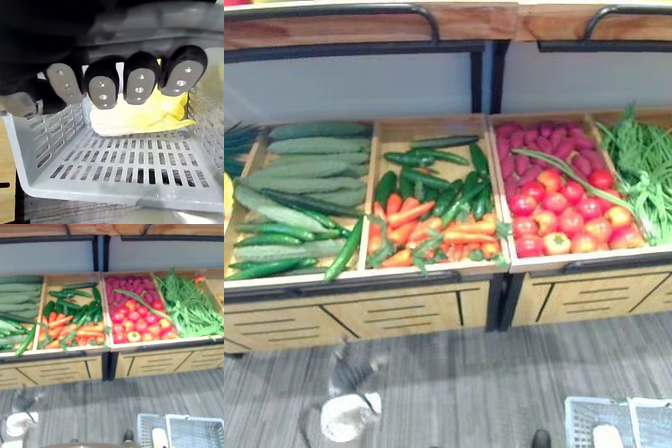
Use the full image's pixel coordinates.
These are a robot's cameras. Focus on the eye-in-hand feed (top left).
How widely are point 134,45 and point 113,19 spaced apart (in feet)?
0.053

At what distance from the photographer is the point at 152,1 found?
0.063 metres

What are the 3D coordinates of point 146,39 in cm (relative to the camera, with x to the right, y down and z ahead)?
(1.3, -2.8, 7.1)

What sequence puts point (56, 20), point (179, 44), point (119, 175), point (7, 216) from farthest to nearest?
point (7, 216) → point (119, 175) → point (179, 44) → point (56, 20)

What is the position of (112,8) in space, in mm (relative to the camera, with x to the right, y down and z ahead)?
(0, -35, 62)

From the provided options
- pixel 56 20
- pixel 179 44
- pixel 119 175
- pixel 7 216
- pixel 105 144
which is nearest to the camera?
pixel 56 20

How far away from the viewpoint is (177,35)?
0.069 m

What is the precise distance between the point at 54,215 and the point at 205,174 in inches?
22.67

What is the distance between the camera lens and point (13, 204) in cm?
65.7

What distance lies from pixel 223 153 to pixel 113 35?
223 millimetres

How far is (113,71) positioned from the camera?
8.6 cm

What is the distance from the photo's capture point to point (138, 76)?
0.084 m

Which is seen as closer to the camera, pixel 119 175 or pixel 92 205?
pixel 119 175

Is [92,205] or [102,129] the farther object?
[92,205]

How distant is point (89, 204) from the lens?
62.9 cm

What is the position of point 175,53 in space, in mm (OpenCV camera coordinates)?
(26, -24, 79)

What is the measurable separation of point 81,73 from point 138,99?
0.109 feet

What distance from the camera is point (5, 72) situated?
0.194ft

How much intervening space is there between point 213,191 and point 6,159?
2.212 feet

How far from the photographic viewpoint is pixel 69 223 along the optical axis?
0.622 m

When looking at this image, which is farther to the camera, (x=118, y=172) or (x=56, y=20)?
(x=118, y=172)

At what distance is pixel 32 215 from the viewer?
63.8cm

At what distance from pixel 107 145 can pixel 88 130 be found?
0.063 metres
